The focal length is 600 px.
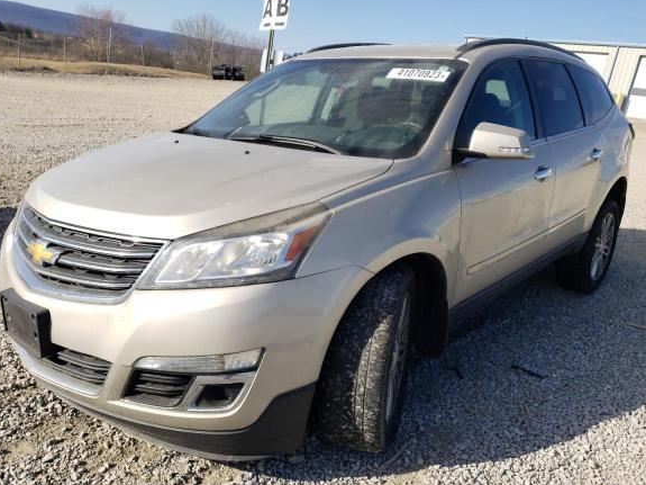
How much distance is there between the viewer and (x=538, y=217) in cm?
365

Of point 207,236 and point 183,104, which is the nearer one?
point 207,236

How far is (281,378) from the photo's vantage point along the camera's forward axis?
2107 mm

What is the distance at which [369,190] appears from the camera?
2414 millimetres

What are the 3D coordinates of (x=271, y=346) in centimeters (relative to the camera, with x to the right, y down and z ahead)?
(-18, 35, 205)

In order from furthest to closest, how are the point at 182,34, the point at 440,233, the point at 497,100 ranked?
the point at 182,34 > the point at 497,100 > the point at 440,233

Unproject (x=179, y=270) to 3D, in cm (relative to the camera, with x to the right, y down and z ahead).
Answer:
(-49, 10, 205)

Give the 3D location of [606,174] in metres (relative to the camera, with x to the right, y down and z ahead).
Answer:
(2.13, -0.51, 4.58)

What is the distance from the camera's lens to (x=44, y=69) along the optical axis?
1282 inches

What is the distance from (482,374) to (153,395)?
1.98m

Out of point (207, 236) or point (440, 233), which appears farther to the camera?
point (440, 233)

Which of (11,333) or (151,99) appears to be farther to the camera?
(151,99)

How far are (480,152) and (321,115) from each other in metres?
0.91

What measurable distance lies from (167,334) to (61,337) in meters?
0.45

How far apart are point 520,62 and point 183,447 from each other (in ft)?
9.66

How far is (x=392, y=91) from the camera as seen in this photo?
10.5ft

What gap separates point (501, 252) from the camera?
3.30 m

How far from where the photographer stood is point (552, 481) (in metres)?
2.54

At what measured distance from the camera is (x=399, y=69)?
3313 mm

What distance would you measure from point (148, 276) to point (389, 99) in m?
1.68

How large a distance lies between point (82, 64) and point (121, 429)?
1607 inches

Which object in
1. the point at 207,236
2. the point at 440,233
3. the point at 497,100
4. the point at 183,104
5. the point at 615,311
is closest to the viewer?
the point at 207,236

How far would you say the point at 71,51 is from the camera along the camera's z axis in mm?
51712
